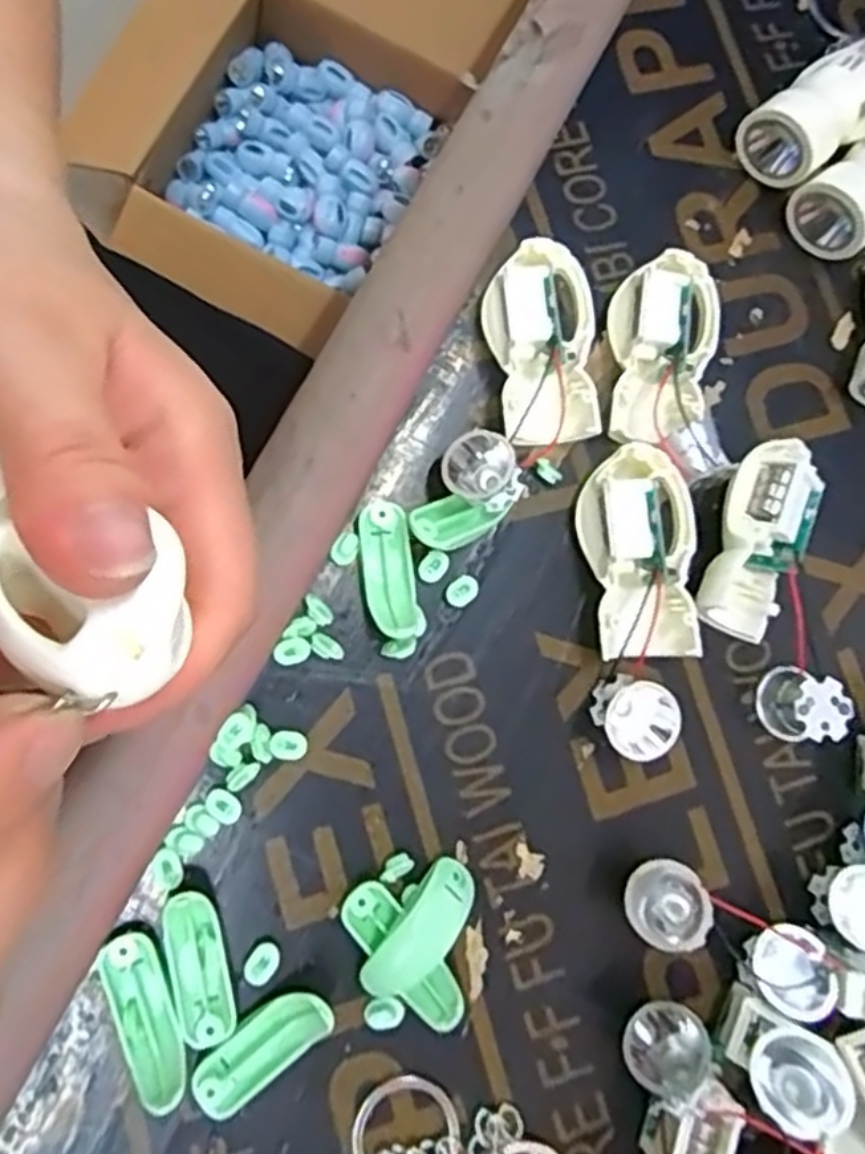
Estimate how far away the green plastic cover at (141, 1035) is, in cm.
23.0
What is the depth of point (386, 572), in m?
0.264
